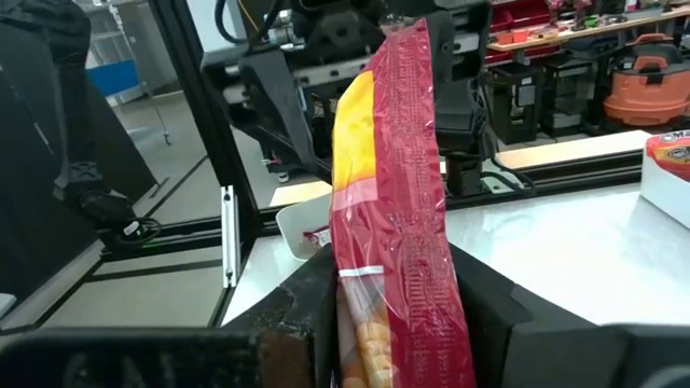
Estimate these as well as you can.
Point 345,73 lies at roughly 23 cm from the camera.
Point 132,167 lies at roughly 309 cm from the camera.
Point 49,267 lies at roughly 214 cm from the camera.
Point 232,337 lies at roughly 3 cm from the camera.
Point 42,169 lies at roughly 221 cm from the camera.
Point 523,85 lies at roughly 251 cm from the camera.
